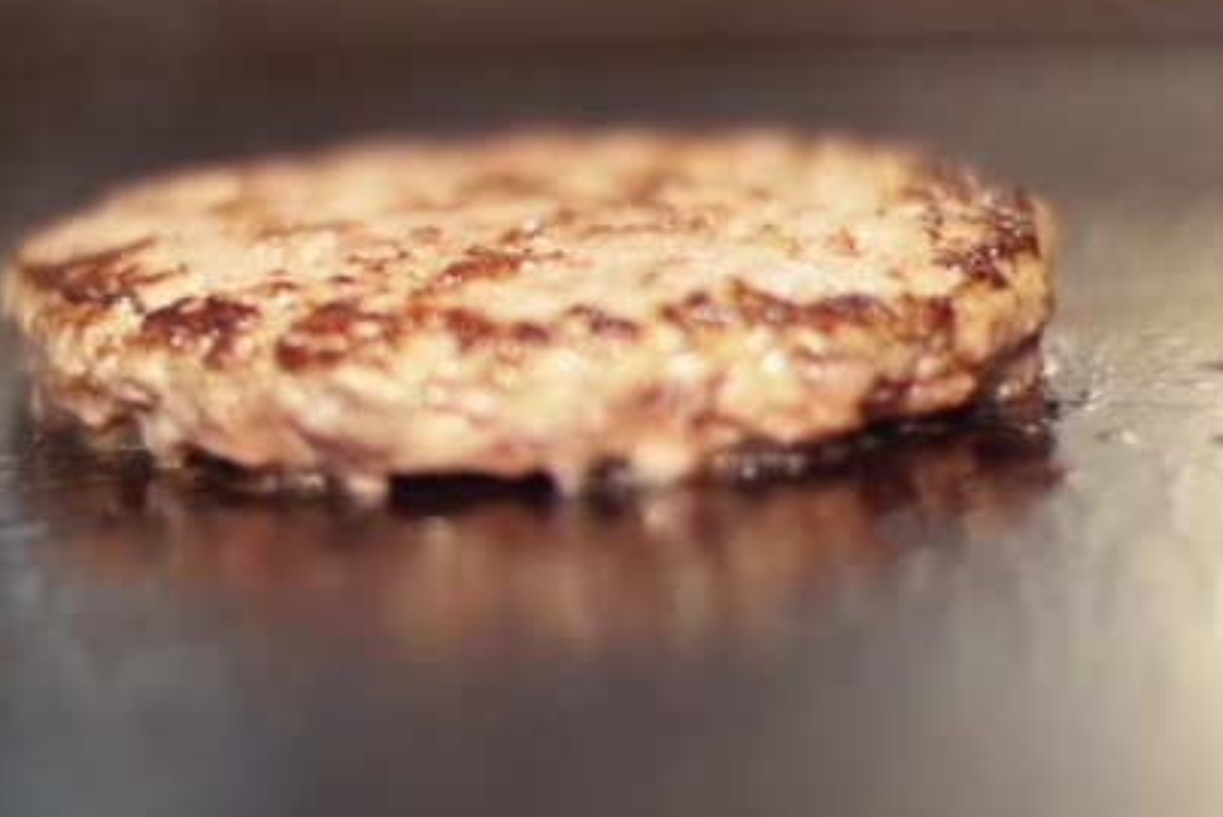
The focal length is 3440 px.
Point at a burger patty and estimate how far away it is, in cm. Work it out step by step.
Pixel: (529, 305)
Edges: (19, 323), (1048, 287)
Size in pixels = √((1048 − 19)² + (323 − 287)²) = 1030 px
Real size ≈ 10.3 cm
Depth = focal length × real size / size in pixels = 3440 × 10.3 / 1030 = 34.4 cm
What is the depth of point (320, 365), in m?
0.334
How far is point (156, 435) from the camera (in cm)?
35.0
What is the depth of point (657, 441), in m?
0.336
